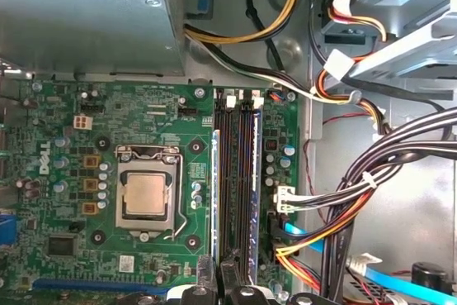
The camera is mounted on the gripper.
Input: Quick one: is the square silver processor located at (149, 169) under 3.1 centimetres wide?
Output: Nope.
Input: What would a ruler say the square silver processor located at (149, 169) is, lengthwise?
Output: 7.3 centimetres.
Input: camera to the square silver processor located at (149, 169) distance pls
Output: 25.7 centimetres.
